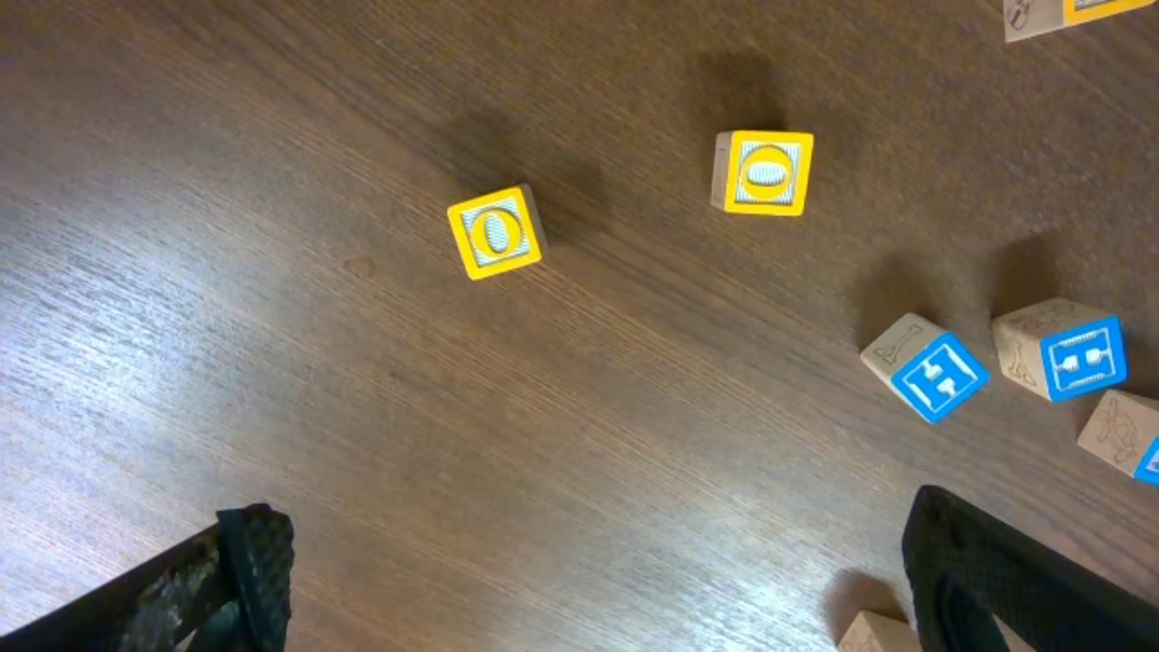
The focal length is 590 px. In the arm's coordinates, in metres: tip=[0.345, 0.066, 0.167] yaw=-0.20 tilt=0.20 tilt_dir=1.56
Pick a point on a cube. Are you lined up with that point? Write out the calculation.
Cube: pixel (919, 359)
Where the gripper would land: (593, 300)
Error right in the picture ~ 0.134 m
Error up in the picture ~ -0.016 m
Picture right, in the arm's axes = (cos(yaw), sin(yaw)) = (cos(-0.20), sin(-0.20)) = (0.980, -0.199)
Picture up, in the arm's axes = (-sin(yaw), cos(yaw)) = (0.199, 0.980)
Move = error right * picture right + error up * picture up = 0.134 * (0.980, -0.199) + (-0.016) * (0.199, 0.980) = (0.128, -0.042) m
Goal = tip + move = (0.345, 0.066) + (0.128, -0.042) = (0.473, 0.024) m
Length of the move = sqrt(0.128**2 + (-0.042)**2) = 0.135 m
Lined up (within 0.02 m)? 0.135 >= 0.02, so no
